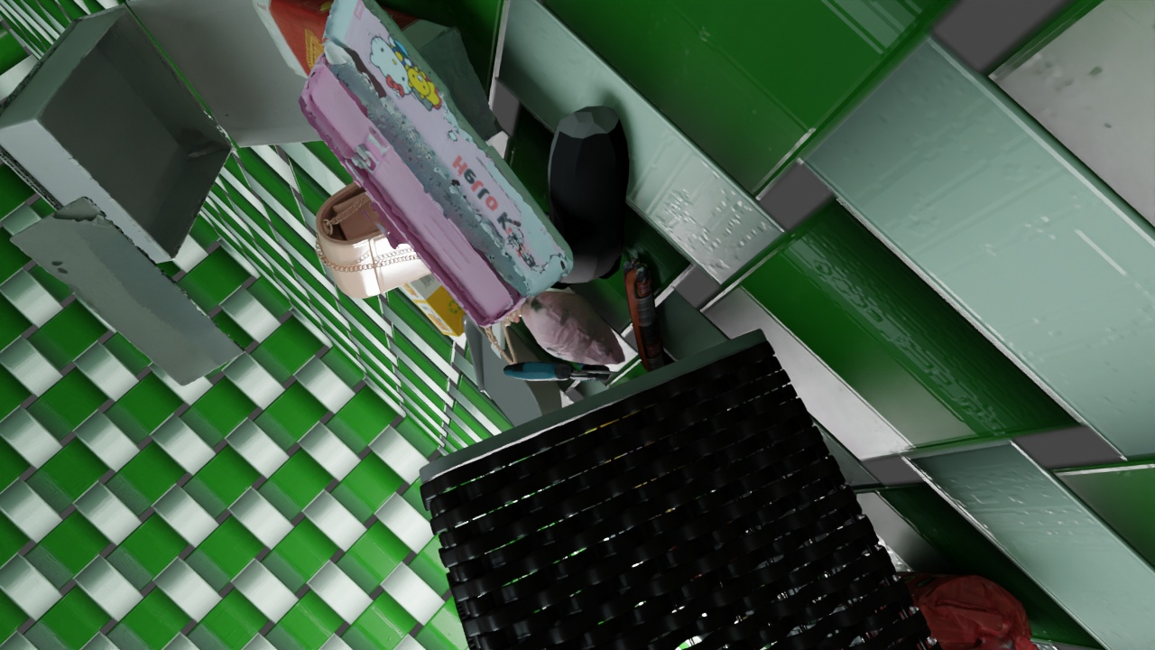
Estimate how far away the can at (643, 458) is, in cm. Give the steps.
Edge pixels: (578, 455), (698, 455)
Real span across the line of sight ~ 10.6 cm
Span in the image = 698 - 578 = 120 px
Focal length ~ 830 px
Distance = focal length * real span / span in the image = 830 * 10.6 / 120 = 73.3 cm
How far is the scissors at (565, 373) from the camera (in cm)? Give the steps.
Edge pixels: (503, 371), (613, 371)
Real span across the line of sight ~ 9.7 cm
Span in the image = 613 - 503 = 110 px
Distance = focal length * real span / span in the image = 830 * 9.7 / 110 = 73.2 cm
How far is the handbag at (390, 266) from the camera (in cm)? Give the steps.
Edge pixels: (335, 192), (448, 327)
Real span across the line of sight ~ 15.2 cm
Span in the image = sqrt((448 - 335)**2 + (327 - 192)**2) = 176 px
Distance = focal length * real span / span in the image = 830 * 15.2 / 176 = 71.7 cm
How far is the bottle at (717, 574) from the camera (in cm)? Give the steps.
Edge pixels: (722, 531), (723, 612)
Real span across the line of sight ~ 8.3 cm
Span in the image = sqrt((723 - 722)**2 + (612 - 531)**2) = 81 px
Distance = focal length * real span / span in the image = 830 * 8.3 / 81 = 85.0 cm
